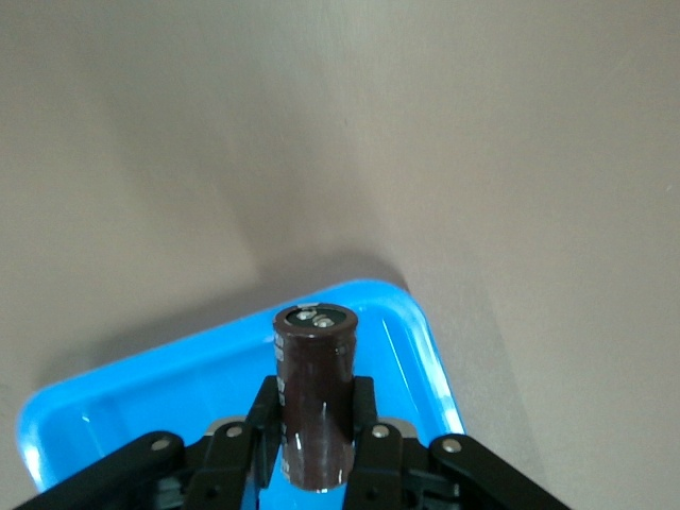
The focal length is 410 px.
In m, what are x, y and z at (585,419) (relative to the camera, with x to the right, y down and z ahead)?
(0.158, 0.104, 0.265)

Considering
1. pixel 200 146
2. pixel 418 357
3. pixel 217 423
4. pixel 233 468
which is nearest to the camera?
pixel 233 468

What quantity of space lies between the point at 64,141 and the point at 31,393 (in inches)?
6.80

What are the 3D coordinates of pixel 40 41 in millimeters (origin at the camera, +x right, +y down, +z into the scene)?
(-182, -131, 247)

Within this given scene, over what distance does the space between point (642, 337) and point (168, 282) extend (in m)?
0.302

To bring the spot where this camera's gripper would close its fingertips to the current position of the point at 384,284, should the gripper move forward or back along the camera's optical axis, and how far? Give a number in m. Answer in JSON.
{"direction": "forward", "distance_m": 0.061}

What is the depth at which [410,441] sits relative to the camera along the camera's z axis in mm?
122

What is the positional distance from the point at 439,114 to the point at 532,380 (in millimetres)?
177

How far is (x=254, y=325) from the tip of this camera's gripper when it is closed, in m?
0.082

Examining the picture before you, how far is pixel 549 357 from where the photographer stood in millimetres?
260

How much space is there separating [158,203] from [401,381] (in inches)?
7.51

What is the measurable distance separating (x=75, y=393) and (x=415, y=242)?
222mm

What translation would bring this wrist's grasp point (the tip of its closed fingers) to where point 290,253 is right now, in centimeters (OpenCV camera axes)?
(-2.3, -6.6, 9.4)

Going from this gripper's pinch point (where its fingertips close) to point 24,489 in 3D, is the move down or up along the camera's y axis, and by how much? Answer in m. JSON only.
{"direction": "down", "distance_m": 0.101}

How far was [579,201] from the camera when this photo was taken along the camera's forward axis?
0.805 feet

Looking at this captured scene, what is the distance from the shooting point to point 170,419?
0.902ft

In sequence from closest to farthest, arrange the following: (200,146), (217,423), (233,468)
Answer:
(233,468), (217,423), (200,146)

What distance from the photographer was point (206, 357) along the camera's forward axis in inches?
9.26

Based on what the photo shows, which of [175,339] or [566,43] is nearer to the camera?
[566,43]

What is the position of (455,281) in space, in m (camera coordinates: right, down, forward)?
(0.070, 0.013, 0.256)

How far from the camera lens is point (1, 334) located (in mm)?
276

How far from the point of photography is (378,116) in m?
0.244

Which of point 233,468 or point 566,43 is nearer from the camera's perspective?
point 233,468

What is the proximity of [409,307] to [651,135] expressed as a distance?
175mm

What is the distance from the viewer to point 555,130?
240 millimetres

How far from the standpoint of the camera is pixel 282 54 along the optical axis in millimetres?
241

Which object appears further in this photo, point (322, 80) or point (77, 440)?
point (77, 440)
